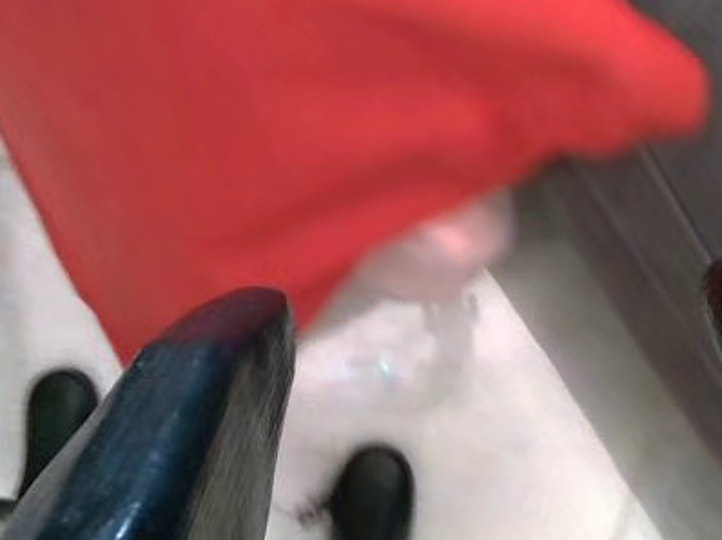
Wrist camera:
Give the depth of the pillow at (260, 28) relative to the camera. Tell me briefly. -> Close to 22.6 centimetres.
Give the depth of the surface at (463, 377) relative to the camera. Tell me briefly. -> Close to 63.9 centimetres.
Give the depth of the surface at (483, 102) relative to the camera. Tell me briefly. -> Close to 21.3 centimetres.
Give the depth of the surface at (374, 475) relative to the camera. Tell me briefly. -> Close to 61.9 centimetres.
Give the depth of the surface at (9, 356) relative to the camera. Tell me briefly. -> Close to 69.3 centimetres.
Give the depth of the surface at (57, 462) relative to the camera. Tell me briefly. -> Close to 6.3 centimetres.
